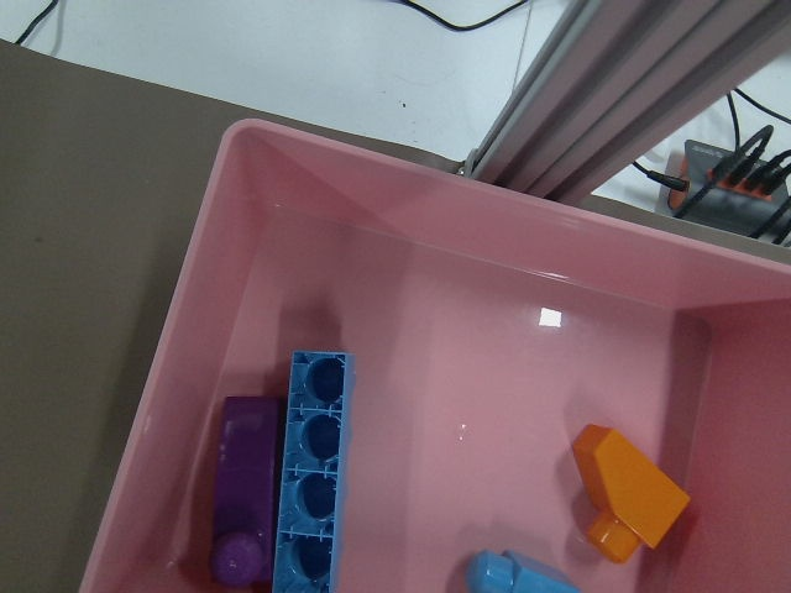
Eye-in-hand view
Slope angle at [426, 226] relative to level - 87 deg
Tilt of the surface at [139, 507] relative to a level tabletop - 87 deg
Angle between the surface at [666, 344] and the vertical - 89 deg
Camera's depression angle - 79 deg
